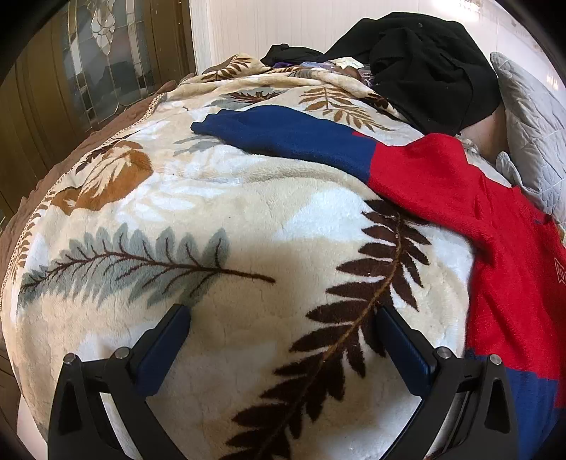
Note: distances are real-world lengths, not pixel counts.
What is the distance between the spot at pixel (300, 346) and the spot at pixel (290, 76), measured point to point? Answer: 49.3 cm
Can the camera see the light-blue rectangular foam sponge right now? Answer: no
Order the leaf-patterned blanket at pixel (212, 198) and the spot at pixel (116, 316) by distance to the camera: which is closest? Answer: the spot at pixel (116, 316)
